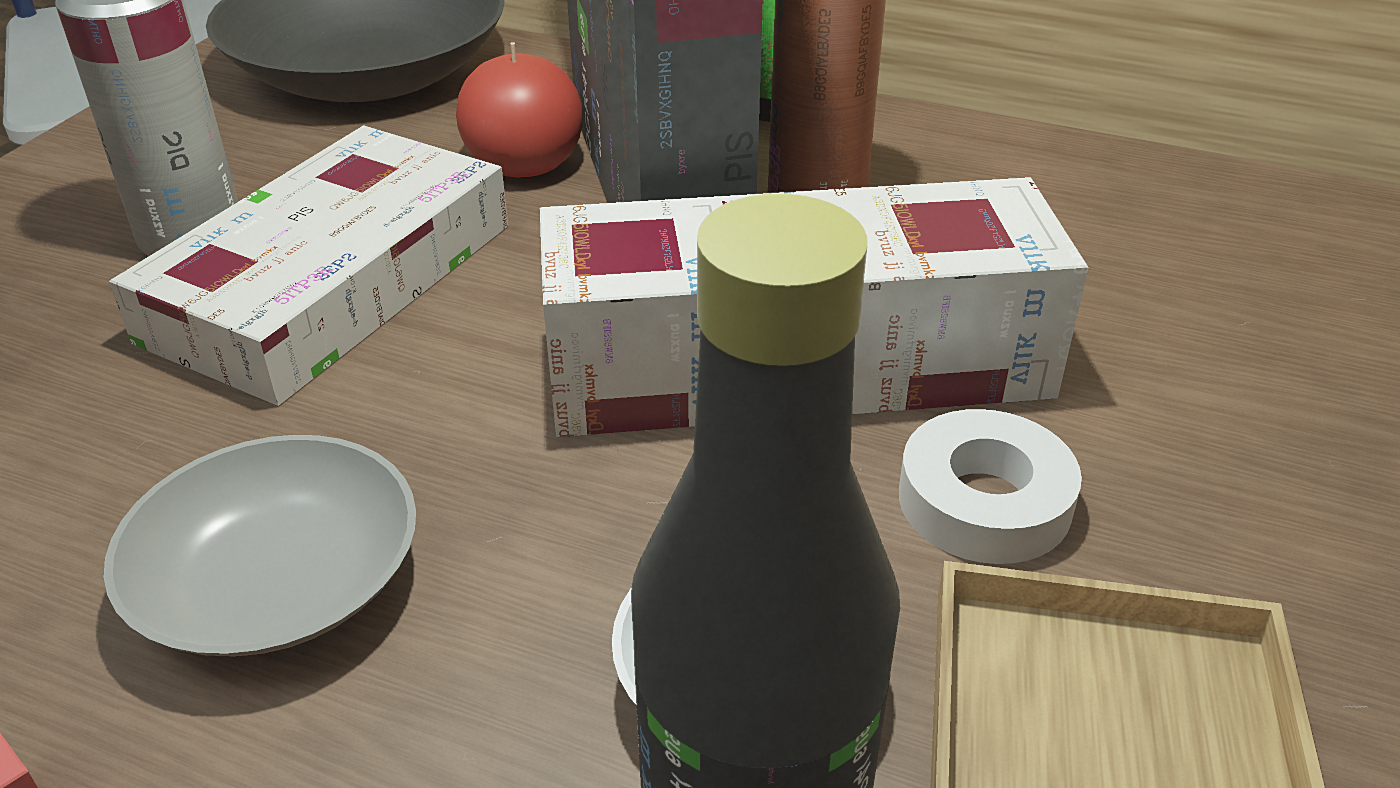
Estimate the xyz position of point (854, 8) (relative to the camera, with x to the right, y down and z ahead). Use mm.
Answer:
(72, -178, 578)

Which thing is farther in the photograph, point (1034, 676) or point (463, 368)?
point (463, 368)

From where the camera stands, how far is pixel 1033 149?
0.72m

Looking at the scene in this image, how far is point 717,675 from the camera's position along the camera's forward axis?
10.09 inches

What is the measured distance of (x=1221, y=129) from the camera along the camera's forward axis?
2.615 feet

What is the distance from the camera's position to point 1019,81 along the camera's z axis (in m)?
0.83

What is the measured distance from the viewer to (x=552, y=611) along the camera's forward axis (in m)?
0.45

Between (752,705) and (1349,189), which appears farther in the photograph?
(1349,189)

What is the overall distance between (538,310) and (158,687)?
0.25 meters

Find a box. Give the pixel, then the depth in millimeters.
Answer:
(311, 261), 566 millimeters

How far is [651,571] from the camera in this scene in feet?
0.88

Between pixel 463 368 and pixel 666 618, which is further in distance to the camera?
pixel 463 368

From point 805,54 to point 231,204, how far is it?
0.30 metres

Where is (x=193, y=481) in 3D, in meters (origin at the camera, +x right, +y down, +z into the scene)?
(-0.194, 0.034, 0.480)

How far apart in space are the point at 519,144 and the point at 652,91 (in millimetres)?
150

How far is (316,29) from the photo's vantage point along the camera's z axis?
0.83 m

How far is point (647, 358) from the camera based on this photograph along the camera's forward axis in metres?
0.51

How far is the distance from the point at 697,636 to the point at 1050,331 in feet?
1.03
